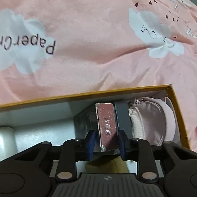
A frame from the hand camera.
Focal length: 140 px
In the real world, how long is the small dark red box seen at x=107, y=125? 5.3 centimeters.
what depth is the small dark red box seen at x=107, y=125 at 15.8 centimeters.
